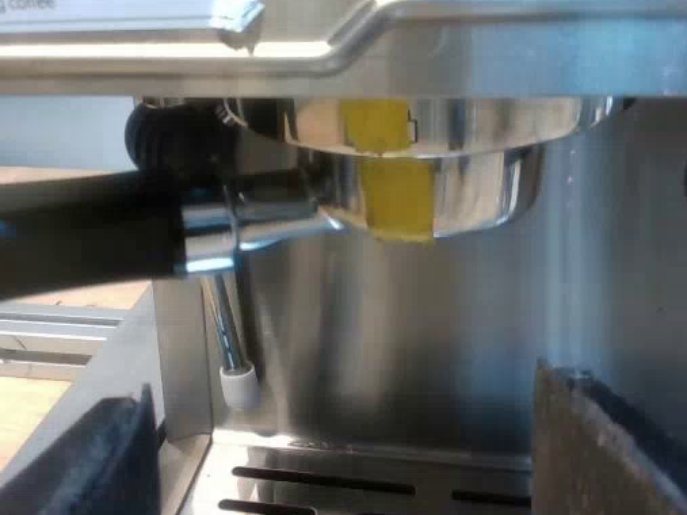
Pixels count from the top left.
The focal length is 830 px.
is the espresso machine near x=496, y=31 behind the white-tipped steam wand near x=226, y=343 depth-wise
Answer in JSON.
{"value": false}
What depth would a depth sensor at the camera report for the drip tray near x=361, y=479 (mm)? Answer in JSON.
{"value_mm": 296}
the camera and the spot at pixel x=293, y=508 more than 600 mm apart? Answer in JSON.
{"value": false}
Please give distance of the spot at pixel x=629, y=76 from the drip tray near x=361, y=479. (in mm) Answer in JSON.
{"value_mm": 209}
